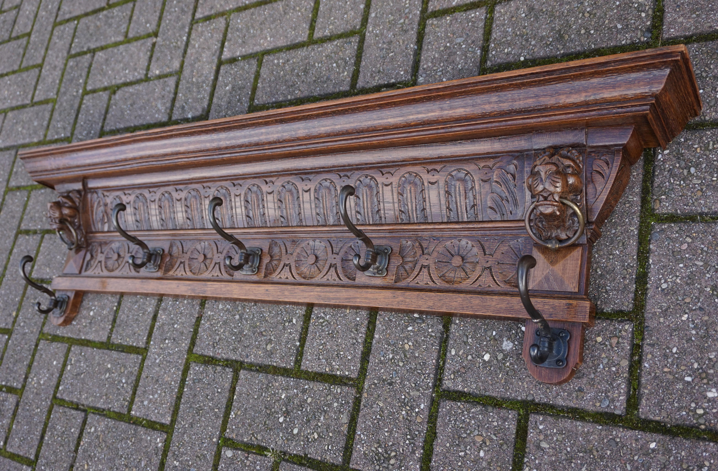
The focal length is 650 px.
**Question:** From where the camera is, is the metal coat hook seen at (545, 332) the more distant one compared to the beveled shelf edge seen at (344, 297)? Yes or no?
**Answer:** no

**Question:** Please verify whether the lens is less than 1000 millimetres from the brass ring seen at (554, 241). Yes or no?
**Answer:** yes

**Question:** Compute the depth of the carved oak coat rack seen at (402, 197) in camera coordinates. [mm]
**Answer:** about 787 millimetres

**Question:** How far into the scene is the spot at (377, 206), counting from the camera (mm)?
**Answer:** about 805 millimetres

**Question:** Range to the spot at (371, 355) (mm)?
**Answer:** about 814 millimetres

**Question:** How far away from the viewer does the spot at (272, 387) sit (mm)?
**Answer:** about 865 millimetres

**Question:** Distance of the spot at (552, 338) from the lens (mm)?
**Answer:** about 695 millimetres

